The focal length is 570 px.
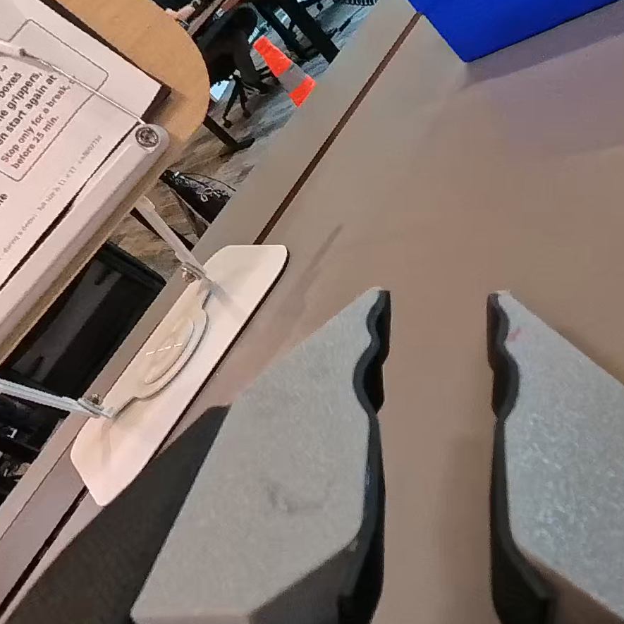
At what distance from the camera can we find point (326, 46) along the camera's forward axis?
306.3 cm

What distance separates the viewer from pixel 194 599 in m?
0.068

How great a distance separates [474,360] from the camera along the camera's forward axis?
0.760ft

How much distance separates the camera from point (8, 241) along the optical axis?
0.359 meters

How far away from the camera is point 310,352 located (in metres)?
0.110

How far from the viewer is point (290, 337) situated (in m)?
0.375

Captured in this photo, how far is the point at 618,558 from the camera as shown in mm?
61

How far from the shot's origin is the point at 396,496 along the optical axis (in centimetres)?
22.0

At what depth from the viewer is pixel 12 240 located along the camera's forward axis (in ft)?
1.180
